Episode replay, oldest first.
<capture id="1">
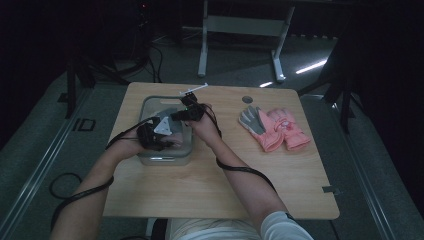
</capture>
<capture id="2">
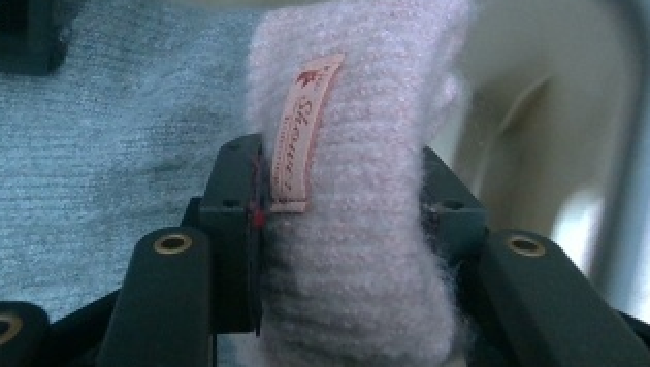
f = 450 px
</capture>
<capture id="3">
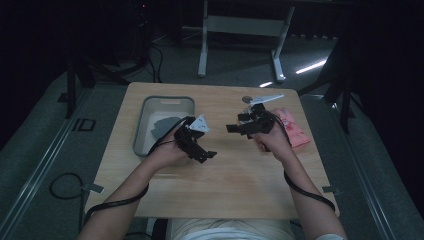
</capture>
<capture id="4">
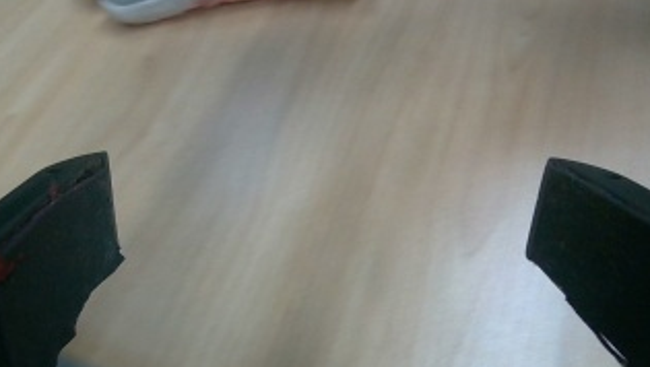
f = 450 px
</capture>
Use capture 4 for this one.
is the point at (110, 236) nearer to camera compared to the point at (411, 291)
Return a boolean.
True
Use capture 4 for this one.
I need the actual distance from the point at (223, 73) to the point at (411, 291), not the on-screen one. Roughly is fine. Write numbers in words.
Seventeen centimetres
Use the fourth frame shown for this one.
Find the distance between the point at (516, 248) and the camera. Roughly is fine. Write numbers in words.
Twenty-four centimetres
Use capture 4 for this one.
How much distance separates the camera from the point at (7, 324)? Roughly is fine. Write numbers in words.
Six centimetres
